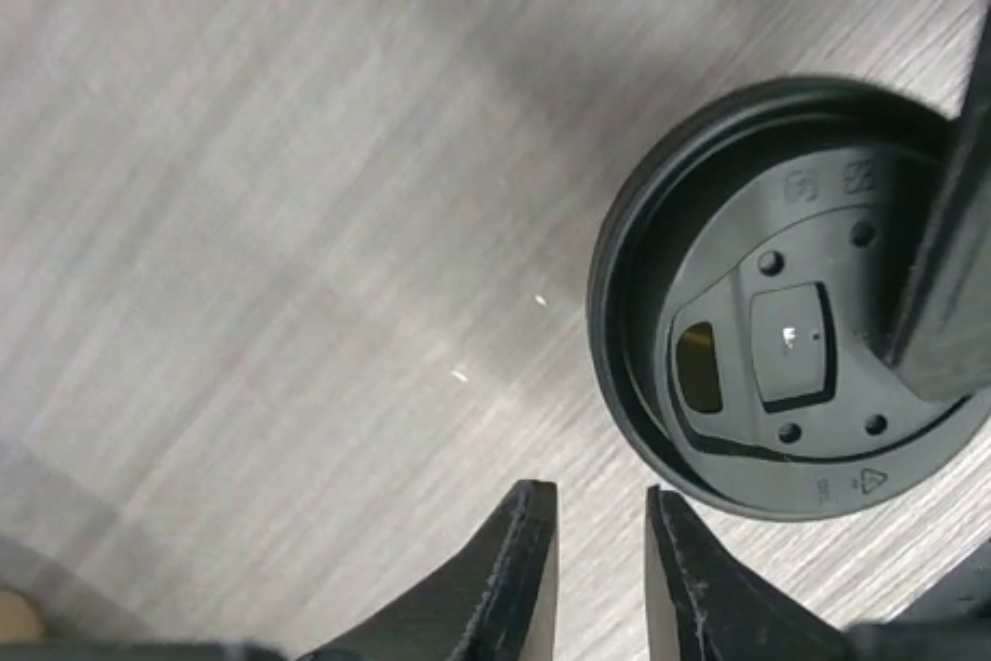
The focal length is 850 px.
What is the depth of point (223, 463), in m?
0.268
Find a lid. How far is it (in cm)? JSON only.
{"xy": [767, 340], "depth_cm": 15.4}
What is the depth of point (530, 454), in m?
0.273
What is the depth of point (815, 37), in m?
0.233
